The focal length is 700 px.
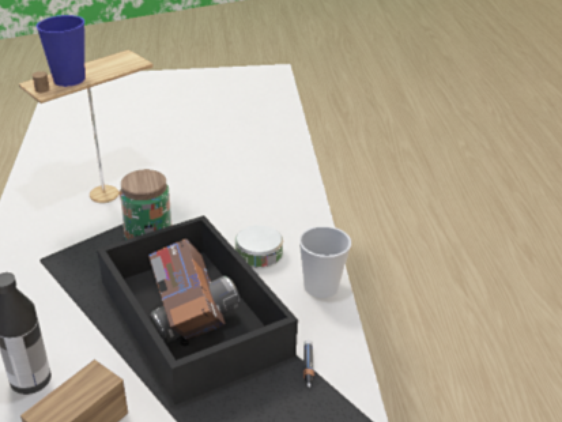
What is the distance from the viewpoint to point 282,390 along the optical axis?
1.01 m

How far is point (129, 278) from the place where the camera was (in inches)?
46.83

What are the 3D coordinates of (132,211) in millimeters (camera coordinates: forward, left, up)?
(1164, 248, -1)

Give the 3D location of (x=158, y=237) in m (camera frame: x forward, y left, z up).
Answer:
(1.183, 0.207, -0.045)

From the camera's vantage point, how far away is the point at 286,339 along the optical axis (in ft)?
3.38

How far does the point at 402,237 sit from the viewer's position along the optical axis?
233.1cm

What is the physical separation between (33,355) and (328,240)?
1.667ft

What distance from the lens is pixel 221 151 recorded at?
1.55 metres

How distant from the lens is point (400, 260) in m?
2.23

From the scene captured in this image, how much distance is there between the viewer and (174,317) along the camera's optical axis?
1.01 m

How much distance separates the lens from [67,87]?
120.3cm

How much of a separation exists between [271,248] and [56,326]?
0.39 metres

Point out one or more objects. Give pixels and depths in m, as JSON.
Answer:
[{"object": "box", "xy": [185, 290], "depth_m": 1.021}, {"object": "jar", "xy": [144, 202], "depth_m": 1.154}, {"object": "can", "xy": [259, 245], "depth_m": 1.225}, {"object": "cup", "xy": [319, 267], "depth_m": 1.125}]

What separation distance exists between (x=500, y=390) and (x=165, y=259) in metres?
1.11
